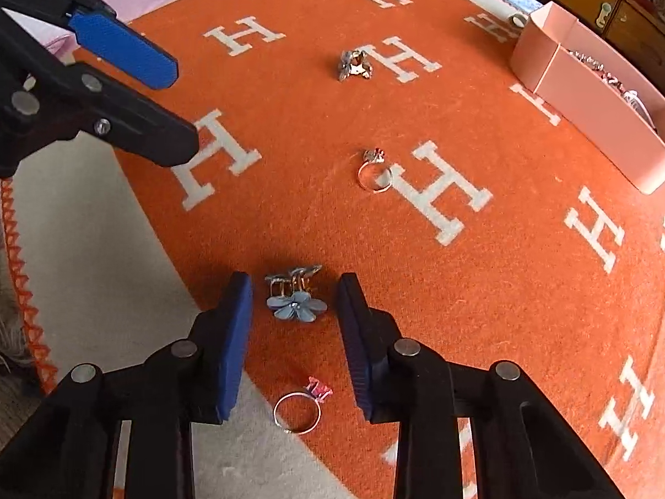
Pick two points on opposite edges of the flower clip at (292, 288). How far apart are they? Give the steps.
True span ≈ 1.9 cm
Opposite edges: (290, 270), (298, 321)
Span in pixels = √((298 − 290)² + (321 − 270)²) = 52 px
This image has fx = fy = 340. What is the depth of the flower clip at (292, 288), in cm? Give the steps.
Depth = focal length × true span / span in pixels = 340 × 1.9 / 52 = 12.4 cm
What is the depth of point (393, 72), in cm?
20.1
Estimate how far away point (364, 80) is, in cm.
19.5
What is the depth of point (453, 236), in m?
0.139
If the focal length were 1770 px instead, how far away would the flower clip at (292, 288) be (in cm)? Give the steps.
Depth = focal length × true span / span in pixels = 1770 × 1.9 / 52 = 64.7 cm
